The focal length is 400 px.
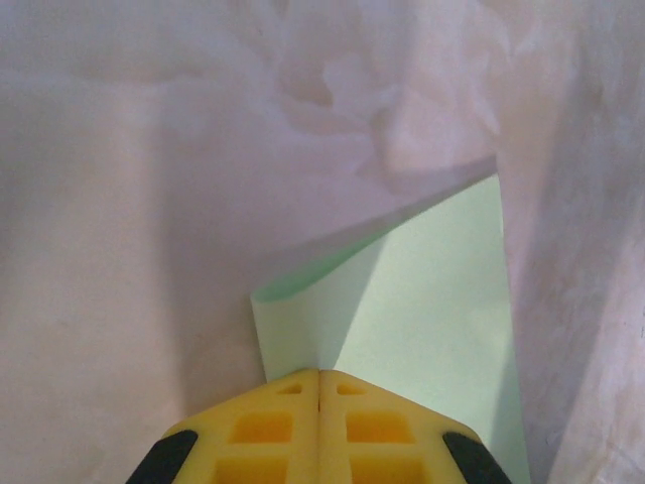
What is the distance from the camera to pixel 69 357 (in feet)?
0.216

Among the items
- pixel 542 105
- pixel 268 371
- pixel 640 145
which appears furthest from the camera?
pixel 640 145

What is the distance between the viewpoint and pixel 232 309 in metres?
0.082

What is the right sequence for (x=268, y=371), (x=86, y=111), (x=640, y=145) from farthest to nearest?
(x=640, y=145), (x=268, y=371), (x=86, y=111)

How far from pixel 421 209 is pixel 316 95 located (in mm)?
45

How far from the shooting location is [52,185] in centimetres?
6.2

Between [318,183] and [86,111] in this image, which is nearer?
[86,111]

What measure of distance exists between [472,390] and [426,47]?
0.111 metres

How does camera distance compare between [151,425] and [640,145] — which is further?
[640,145]

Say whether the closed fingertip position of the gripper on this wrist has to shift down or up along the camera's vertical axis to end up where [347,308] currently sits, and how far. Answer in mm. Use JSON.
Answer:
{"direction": "up", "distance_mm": 19}

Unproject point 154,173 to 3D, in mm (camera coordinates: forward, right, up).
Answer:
(71, -29, 13)

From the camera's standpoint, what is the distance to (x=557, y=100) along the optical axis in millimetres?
153

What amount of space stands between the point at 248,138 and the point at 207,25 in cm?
2.2

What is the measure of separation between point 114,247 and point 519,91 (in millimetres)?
137

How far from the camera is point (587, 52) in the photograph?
0.536 ft

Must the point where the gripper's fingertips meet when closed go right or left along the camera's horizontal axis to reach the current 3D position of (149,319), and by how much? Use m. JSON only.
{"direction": "left", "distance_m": 0.032}

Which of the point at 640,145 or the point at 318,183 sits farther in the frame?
the point at 640,145

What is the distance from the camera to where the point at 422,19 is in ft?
0.348

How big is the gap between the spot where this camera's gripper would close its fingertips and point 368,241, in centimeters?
3.8

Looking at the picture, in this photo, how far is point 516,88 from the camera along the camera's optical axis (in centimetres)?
13.5

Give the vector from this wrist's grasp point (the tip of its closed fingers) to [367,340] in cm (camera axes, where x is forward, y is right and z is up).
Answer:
(1.1, 1.3, 0.9)

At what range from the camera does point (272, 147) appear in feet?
0.276

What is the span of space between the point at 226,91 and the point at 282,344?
0.179 ft

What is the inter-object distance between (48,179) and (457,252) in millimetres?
107

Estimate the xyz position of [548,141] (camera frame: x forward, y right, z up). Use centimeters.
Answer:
(15.1, 9.0, 4.0)

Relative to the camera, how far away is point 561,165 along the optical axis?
16.0 cm

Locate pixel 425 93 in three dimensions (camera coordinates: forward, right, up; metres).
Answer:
(0.109, 0.030, 0.042)
